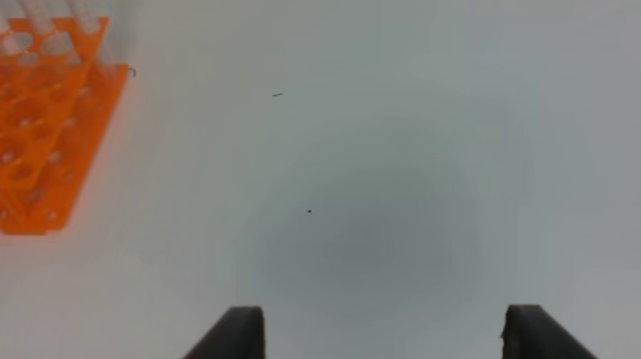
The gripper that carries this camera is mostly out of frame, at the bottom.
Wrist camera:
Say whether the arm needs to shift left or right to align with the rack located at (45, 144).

Left

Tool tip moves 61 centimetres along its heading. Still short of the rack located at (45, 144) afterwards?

No

